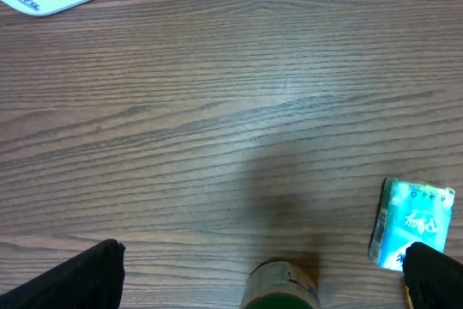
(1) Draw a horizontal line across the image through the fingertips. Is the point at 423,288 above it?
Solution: No
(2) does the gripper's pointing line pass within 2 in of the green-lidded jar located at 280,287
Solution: No
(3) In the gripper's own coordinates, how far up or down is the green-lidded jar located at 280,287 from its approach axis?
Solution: Down 3.9 in
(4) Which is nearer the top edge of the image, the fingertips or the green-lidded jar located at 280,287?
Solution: The fingertips
